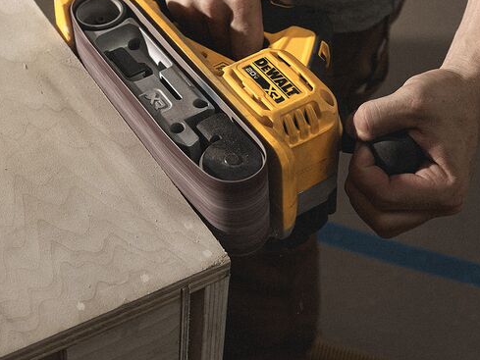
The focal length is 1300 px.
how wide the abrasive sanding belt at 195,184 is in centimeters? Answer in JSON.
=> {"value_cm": 6.9}
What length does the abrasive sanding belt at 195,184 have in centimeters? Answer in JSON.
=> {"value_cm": 22.8}
